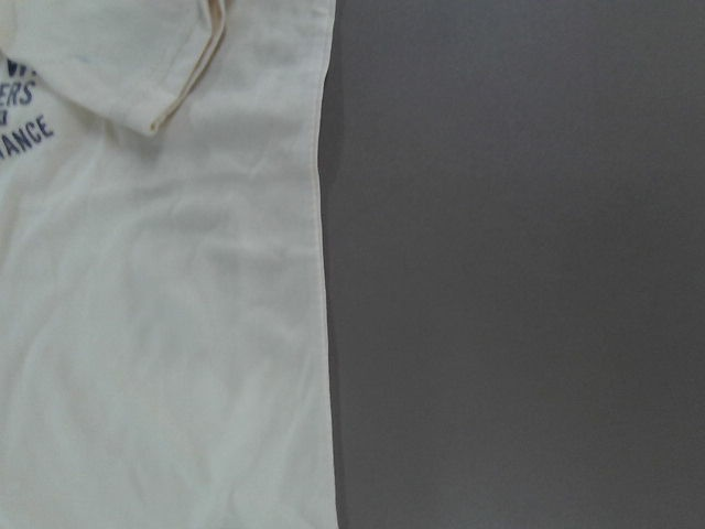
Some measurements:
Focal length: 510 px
Operator: Along the viewing direction, how far away is the spot at pixel (15, 235)?
Robot: ~240 millimeters
Operator: What depth would a depth sensor at the camera report for the spot at pixel (346, 127)?
Robot: ~230 millimeters
Operator: How far is the spot at pixel (543, 148) located from the spot at pixel (234, 413)?
Robot: ~182 millimeters
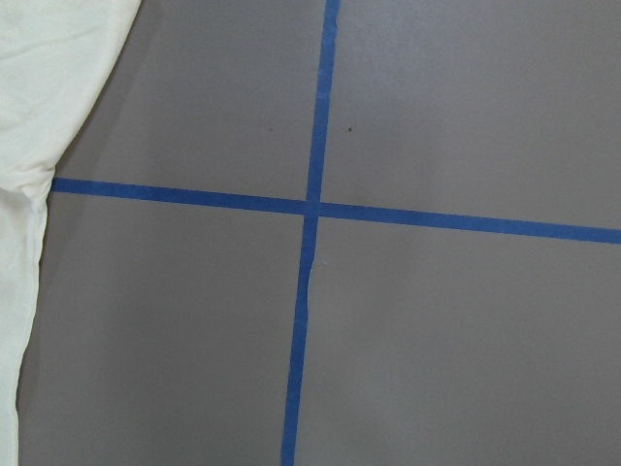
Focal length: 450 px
Operator: Along the viewing direction, how far away is the spot at pixel (92, 89)?
Robot: ~301 millimeters
Operator: What depth would a depth sensor at the camera report for the spot at pixel (316, 205)?
Robot: ~312 millimeters
Operator: How far is the spot at pixel (307, 137) located from the spot at pixel (22, 343)?
Robot: ~243 millimeters
